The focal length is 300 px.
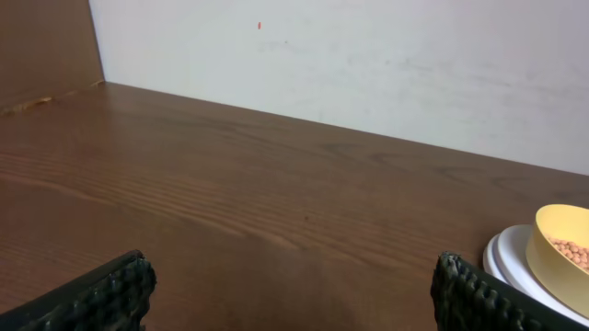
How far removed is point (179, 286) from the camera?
0.263 metres

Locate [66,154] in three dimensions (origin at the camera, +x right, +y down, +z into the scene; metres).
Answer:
(-0.318, -0.016, 0.409)

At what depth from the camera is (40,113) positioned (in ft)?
1.638

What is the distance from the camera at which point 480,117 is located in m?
0.564

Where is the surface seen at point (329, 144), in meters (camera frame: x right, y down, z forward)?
(0.058, -0.036, 0.520)

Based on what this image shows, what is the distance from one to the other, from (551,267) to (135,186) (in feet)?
1.444

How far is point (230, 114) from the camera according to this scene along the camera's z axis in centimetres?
57.9

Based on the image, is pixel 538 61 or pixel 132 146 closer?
pixel 132 146

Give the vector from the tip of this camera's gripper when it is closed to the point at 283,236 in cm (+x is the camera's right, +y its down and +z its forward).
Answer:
(-1.3, 4.4, 23.2)

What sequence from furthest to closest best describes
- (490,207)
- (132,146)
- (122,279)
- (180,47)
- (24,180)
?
(180,47) → (132,146) → (490,207) → (24,180) → (122,279)

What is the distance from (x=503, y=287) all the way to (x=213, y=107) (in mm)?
590

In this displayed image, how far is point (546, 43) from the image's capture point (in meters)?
0.485

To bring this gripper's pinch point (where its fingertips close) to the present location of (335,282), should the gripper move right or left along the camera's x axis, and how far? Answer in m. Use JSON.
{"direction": "right", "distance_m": 0.038}

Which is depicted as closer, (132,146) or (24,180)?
(24,180)

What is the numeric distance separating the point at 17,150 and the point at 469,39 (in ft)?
2.325

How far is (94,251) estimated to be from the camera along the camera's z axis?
283mm

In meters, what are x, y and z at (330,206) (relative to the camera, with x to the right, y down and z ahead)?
(0.043, 0.052, 0.379)

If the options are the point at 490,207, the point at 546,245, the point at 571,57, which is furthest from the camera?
the point at 571,57

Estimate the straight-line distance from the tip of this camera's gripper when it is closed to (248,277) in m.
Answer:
0.201

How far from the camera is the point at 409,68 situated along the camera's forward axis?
545mm

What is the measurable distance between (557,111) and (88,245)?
737 mm

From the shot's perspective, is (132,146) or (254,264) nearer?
(254,264)

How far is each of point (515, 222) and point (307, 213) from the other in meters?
0.281

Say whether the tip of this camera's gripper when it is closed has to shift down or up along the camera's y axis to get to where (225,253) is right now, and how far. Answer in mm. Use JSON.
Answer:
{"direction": "down", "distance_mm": 54}

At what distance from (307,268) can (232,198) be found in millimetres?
133

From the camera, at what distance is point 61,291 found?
2.56 inches

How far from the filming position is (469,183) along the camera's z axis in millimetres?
465
